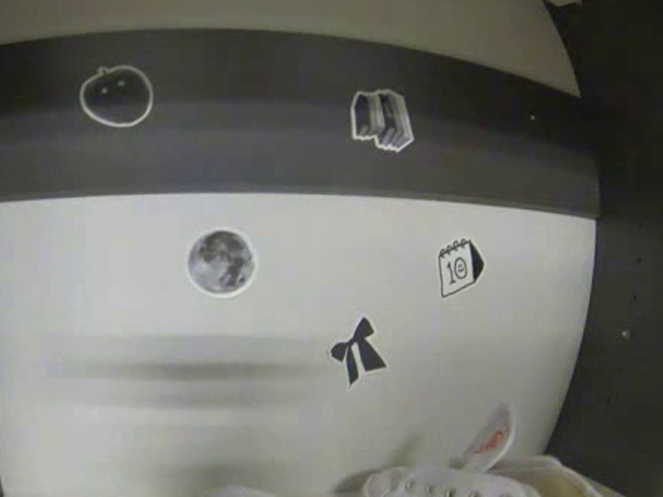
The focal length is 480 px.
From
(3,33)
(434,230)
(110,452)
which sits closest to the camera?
(3,33)

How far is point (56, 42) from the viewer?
0.223 meters

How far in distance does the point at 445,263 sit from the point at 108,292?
0.724 ft

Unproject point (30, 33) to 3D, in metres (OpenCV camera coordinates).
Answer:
(-0.156, -0.159, 0.217)

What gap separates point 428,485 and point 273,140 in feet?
0.750

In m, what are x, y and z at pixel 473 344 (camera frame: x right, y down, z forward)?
(0.111, 0.072, 0.338)

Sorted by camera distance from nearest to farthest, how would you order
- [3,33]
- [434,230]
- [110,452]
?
1. [3,33]
2. [110,452]
3. [434,230]

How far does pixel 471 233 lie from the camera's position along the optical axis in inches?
12.91

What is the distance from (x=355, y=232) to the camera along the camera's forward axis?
11.62 inches

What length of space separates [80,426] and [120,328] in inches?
3.23

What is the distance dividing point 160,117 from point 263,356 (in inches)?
6.78

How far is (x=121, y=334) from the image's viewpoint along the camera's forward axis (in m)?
0.249

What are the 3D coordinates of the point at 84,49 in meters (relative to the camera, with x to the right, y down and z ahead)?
(-0.126, -0.140, 0.230)

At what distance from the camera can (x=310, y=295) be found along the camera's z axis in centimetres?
28.8

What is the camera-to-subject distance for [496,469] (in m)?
0.197

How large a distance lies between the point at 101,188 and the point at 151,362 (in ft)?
0.399

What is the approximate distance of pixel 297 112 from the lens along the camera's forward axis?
277 millimetres

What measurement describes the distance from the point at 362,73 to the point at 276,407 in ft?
0.818

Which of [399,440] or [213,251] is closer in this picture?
[213,251]

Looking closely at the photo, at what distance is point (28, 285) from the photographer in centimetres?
22.7

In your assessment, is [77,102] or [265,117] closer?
[77,102]

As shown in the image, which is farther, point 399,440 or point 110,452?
point 399,440

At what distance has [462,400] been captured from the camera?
34.2cm
